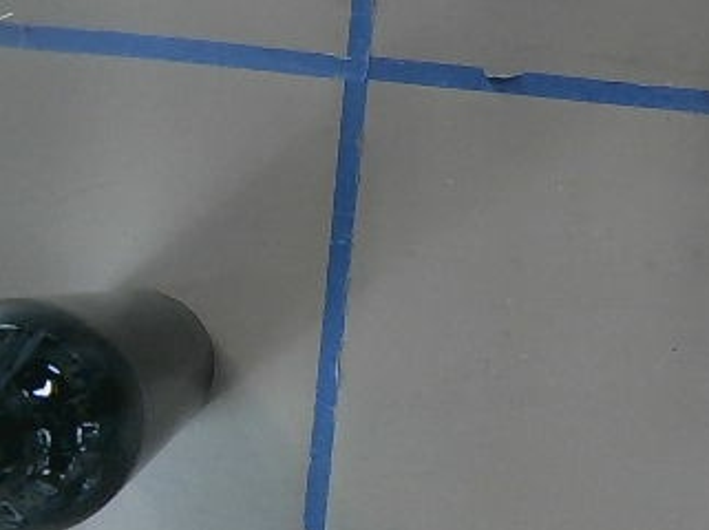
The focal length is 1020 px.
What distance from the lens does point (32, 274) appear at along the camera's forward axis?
1.511ft

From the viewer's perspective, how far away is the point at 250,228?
0.455 metres

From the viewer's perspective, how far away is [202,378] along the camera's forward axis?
16.77 inches

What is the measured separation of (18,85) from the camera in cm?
45.8

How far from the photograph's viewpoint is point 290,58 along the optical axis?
0.452 metres

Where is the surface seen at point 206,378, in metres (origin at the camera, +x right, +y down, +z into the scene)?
(-0.063, 0.049, 0.440)

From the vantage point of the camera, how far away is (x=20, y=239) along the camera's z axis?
0.460 m

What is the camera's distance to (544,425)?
0.450 meters

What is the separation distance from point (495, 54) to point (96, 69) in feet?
0.562

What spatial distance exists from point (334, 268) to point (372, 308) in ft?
0.079

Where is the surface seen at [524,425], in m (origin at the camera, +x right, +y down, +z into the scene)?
(0.076, 0.072, 0.451)

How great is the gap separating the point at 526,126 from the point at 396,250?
0.078 meters

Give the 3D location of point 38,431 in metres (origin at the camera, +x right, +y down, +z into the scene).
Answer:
(-0.085, 0.045, 0.281)

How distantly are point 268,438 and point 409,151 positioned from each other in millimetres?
142

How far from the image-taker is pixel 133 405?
307 millimetres

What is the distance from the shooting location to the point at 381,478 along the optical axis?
0.454 m

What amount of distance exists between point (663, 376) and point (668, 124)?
0.364ft

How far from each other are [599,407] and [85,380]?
243 mm

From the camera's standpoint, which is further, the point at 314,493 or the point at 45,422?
the point at 314,493

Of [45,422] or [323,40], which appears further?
[323,40]

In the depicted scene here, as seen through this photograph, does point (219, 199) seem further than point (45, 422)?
Yes
